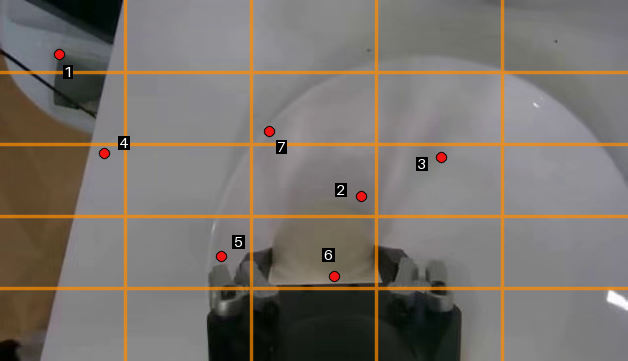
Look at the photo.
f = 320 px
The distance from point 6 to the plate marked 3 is 4.8in.
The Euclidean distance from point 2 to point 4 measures 8.1in.
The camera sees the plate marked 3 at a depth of 9.8in.
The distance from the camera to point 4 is 10.0in.
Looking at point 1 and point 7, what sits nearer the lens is point 7.
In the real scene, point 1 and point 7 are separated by 32.3in, point to point.
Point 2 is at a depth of 9.9in.
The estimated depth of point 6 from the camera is 9.1in.
